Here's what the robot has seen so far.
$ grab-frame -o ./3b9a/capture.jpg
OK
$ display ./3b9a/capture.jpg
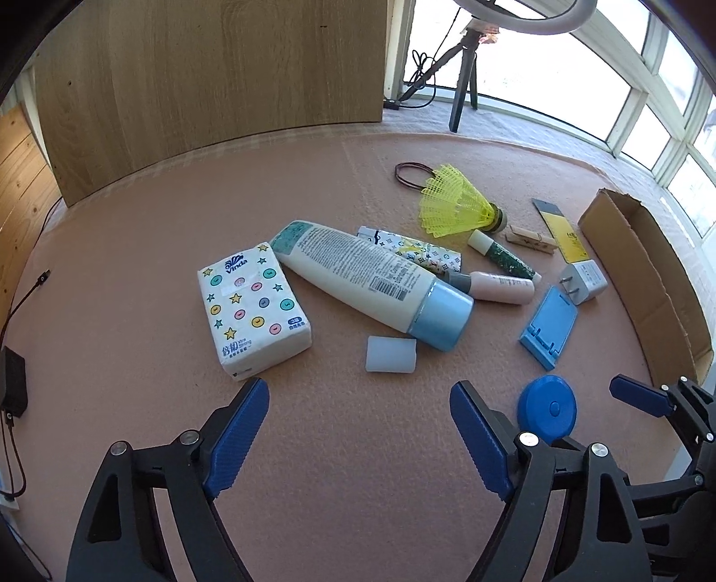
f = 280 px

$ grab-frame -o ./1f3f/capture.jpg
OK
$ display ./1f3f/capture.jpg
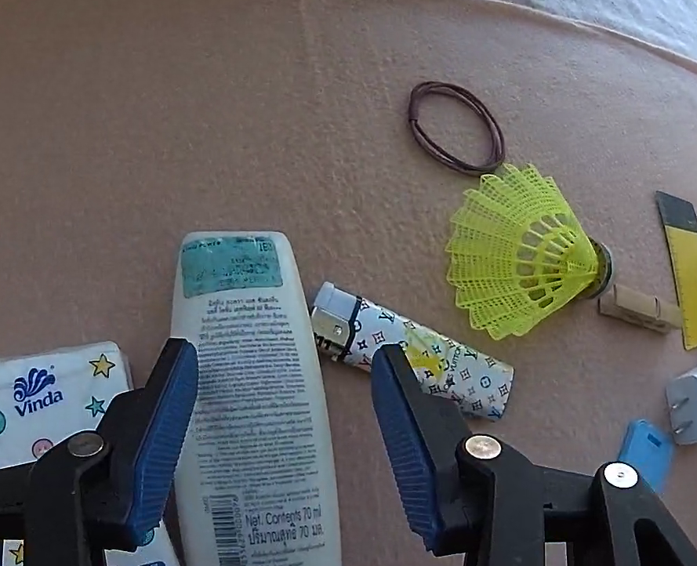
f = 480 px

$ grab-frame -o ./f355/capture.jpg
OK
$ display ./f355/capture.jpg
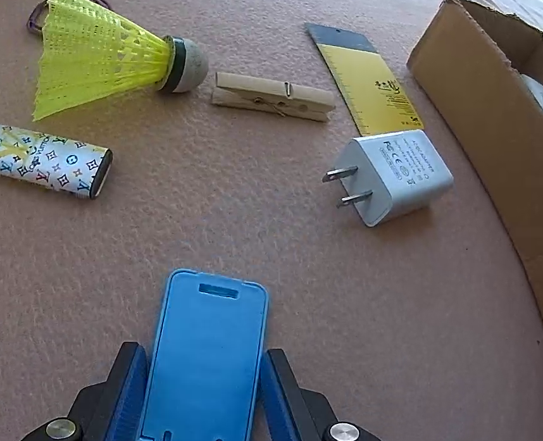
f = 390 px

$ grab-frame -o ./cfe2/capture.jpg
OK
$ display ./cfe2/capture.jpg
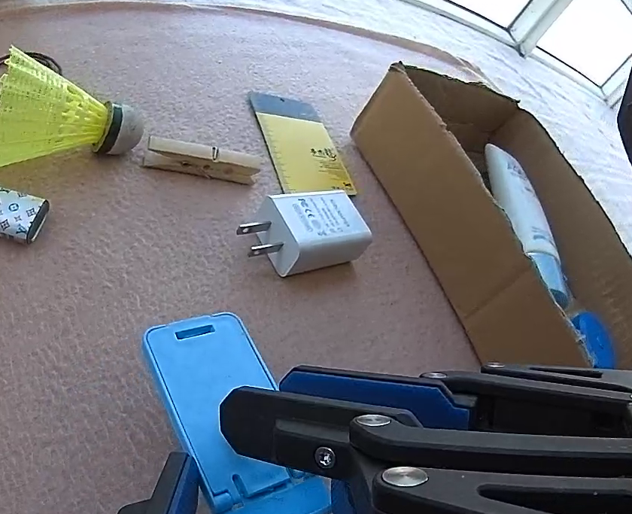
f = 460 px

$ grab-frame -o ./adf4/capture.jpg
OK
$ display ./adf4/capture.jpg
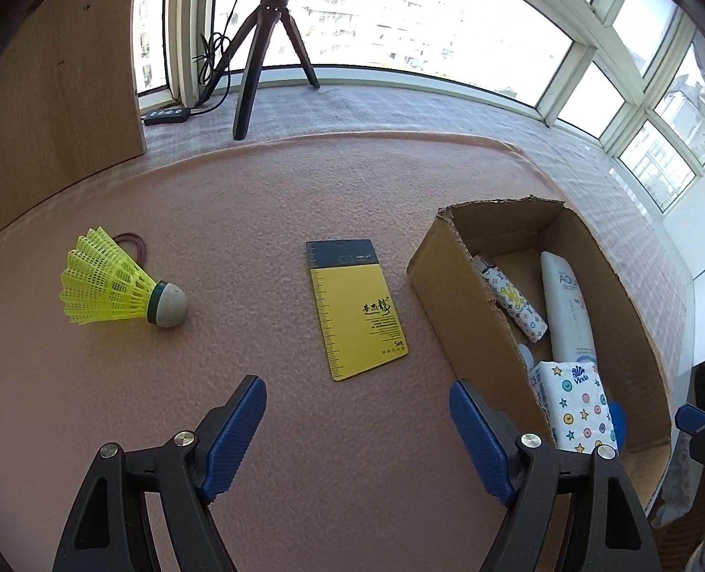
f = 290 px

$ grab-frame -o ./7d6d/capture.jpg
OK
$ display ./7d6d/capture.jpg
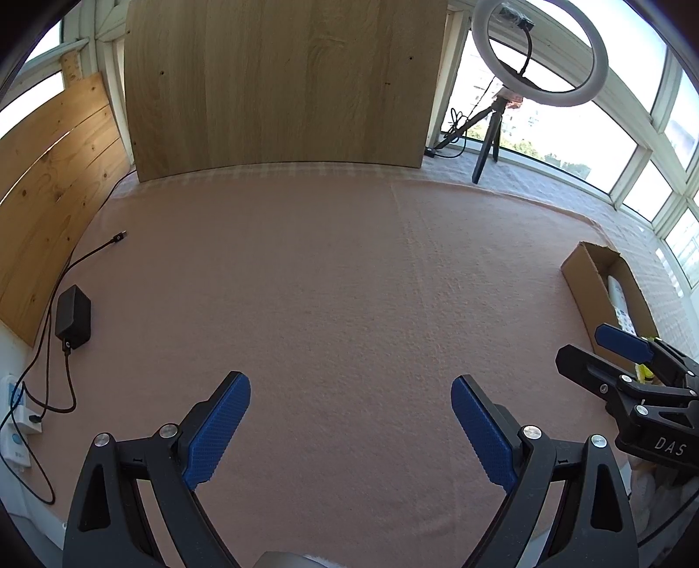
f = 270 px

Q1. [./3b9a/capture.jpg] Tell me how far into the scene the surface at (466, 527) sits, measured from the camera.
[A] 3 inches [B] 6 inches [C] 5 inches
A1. C

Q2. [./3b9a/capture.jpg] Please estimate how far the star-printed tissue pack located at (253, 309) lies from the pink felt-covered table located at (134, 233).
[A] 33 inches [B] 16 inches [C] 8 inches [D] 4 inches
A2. C

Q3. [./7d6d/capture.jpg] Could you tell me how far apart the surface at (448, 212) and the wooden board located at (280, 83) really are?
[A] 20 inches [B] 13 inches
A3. B

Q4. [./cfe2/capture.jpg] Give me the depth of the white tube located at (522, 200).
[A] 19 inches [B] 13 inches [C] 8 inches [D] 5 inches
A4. B

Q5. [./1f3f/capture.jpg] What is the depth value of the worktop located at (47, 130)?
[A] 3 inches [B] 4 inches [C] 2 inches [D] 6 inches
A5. D

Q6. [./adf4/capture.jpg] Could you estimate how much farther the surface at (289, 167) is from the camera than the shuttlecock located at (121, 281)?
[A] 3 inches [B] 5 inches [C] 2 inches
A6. B

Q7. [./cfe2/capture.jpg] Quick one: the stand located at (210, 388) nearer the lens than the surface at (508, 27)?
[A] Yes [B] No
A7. A

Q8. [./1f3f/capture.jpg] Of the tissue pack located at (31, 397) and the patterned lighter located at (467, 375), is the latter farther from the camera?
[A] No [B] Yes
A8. B

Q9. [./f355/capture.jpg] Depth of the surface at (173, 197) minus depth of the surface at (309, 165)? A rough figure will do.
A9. -1 inch

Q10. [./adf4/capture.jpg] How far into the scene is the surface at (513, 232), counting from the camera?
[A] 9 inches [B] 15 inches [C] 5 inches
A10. A

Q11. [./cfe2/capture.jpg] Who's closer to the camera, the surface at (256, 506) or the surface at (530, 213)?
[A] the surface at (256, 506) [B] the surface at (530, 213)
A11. A

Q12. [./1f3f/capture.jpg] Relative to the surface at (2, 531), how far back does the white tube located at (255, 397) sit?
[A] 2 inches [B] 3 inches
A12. B

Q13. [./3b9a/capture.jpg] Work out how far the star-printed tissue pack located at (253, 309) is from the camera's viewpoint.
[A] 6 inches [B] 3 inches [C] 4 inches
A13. A

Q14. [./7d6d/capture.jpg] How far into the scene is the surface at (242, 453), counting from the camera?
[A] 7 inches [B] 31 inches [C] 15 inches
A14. A

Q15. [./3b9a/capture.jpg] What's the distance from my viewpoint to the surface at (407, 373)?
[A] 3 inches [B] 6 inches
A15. B

